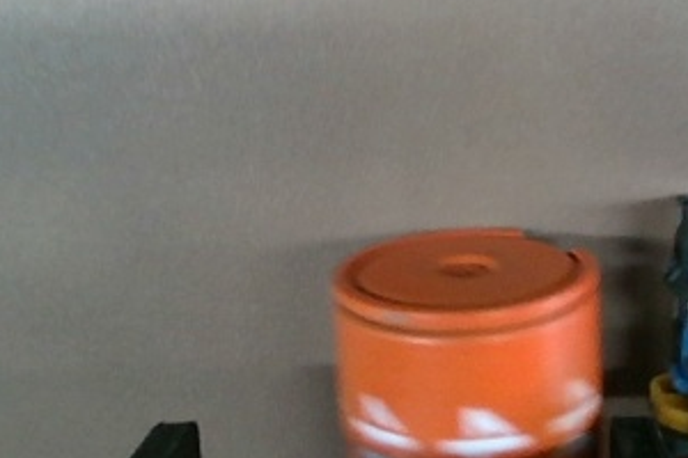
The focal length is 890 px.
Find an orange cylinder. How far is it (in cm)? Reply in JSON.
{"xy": [468, 328], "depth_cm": 13.5}
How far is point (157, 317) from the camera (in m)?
0.177
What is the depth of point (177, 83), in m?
0.170
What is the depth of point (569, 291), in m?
0.144
